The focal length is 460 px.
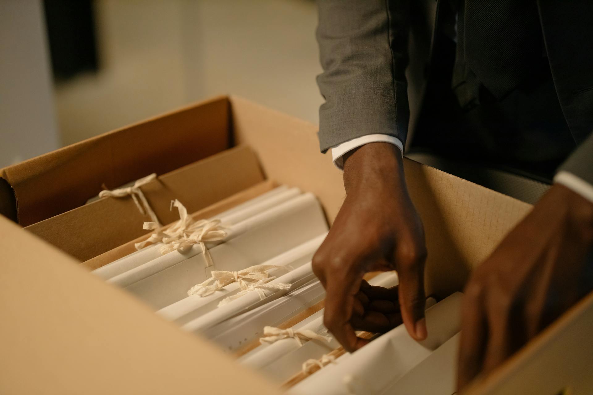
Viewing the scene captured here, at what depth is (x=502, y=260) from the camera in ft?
1.08

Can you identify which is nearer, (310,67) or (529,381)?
(529,381)

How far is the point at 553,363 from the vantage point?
1.15ft

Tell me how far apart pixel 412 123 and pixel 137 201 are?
48 cm

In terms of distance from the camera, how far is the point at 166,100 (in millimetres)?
2184

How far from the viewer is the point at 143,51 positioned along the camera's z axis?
2.57 m

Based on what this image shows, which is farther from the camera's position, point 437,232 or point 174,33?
point 174,33

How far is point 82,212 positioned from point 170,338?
369 mm

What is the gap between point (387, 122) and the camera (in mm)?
544

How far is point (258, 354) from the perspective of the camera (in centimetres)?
48

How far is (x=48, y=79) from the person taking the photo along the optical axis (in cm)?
103

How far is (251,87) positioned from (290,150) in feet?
4.58

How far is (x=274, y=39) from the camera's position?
225 cm

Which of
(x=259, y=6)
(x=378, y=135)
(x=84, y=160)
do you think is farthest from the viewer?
(x=259, y=6)

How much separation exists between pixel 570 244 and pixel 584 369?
155 mm

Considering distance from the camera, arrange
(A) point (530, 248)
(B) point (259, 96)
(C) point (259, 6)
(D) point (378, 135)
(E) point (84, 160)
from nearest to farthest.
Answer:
(A) point (530, 248), (D) point (378, 135), (E) point (84, 160), (B) point (259, 96), (C) point (259, 6)

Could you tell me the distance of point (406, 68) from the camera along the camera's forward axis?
0.77 meters

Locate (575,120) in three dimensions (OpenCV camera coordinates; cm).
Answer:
(35, -10, 57)

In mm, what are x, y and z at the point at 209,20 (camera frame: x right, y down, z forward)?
(-466, -953, 2457)

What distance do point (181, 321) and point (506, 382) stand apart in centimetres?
36

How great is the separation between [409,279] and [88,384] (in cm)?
28

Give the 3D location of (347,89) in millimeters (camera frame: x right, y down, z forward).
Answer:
(65, -137, 579)
